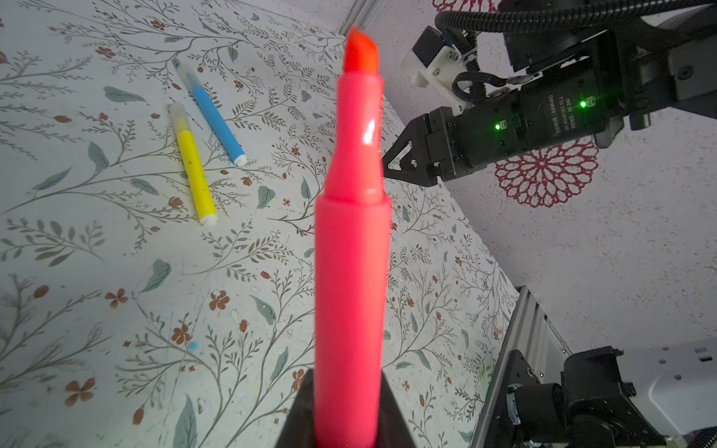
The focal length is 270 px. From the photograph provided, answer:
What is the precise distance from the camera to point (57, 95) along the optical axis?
0.223 m

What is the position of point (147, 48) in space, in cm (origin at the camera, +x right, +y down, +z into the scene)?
(-24.2, -19.0, 30.4)

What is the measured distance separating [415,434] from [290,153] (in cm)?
34.4

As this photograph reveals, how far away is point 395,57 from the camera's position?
2.267 ft

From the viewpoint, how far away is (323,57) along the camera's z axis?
1.848 ft

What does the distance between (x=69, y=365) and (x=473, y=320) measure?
0.474m

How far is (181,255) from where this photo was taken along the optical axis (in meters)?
0.226

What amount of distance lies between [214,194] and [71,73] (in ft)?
0.518

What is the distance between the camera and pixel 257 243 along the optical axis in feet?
0.905

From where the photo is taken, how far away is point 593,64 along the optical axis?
21.0cm

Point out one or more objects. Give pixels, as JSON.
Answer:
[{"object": "uncapped pink-red pen", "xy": [351, 260]}]

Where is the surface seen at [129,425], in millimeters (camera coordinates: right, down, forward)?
(-143, 119, 163)

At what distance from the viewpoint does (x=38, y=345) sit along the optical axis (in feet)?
0.505

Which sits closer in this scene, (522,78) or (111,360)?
(111,360)

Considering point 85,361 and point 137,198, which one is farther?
point 137,198

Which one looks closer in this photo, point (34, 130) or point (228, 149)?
point (34, 130)

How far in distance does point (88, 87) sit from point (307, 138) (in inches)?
9.36

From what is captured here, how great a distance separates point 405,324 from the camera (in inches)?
13.91
